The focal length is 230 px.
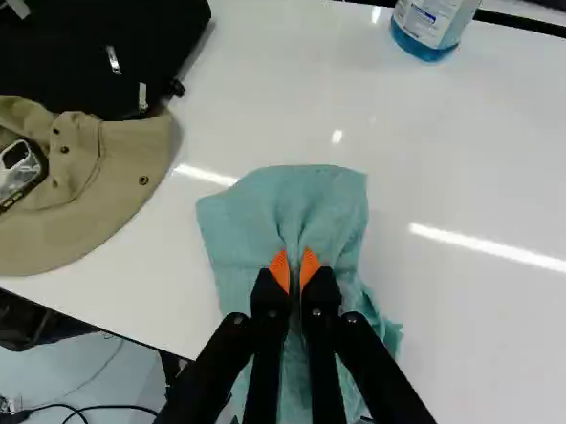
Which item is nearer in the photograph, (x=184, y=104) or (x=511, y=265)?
(x=511, y=265)

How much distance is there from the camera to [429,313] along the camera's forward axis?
0.214 metres

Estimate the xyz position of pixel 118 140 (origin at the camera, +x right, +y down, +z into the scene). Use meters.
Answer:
(-0.205, -0.088, 0.293)

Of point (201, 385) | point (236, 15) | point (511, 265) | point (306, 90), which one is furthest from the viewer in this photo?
point (236, 15)

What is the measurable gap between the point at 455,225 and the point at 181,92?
40.3cm

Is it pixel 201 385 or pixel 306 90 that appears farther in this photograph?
pixel 306 90

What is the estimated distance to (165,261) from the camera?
0.836ft

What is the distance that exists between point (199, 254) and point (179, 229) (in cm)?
4.0

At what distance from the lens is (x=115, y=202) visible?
0.283 meters

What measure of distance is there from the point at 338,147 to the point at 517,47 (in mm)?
361

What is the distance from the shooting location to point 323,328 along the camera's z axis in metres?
0.114

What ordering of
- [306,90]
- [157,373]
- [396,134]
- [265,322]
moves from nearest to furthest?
[265,322], [396,134], [306,90], [157,373]

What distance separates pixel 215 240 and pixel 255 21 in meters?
0.404

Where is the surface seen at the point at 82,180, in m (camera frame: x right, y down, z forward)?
(-0.251, -0.039, 0.294)

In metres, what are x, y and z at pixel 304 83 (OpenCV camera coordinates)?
(0.032, -0.191, 0.345)

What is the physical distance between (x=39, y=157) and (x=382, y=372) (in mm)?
439

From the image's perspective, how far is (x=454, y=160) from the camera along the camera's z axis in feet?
0.910

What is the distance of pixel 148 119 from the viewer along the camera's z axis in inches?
11.80

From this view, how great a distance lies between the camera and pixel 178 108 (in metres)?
0.342

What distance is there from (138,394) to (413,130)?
4.012 ft

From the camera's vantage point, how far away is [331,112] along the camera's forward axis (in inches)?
12.62

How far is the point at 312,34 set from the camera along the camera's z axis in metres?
0.387

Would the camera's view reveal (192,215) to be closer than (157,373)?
Yes
